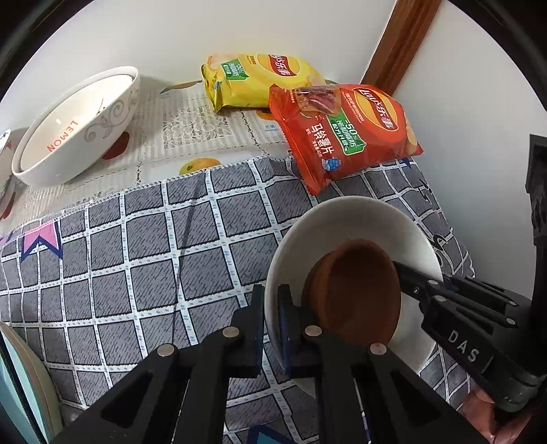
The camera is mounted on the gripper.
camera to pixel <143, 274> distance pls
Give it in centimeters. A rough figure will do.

Around 14 cm

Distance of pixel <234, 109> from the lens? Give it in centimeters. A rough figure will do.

Around 23 cm

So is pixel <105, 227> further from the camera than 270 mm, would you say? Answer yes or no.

No

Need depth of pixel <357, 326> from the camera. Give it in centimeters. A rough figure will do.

Around 12 cm

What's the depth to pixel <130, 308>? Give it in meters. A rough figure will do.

Around 0.13 m

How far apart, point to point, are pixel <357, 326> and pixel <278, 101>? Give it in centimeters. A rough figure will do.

Around 21 cm

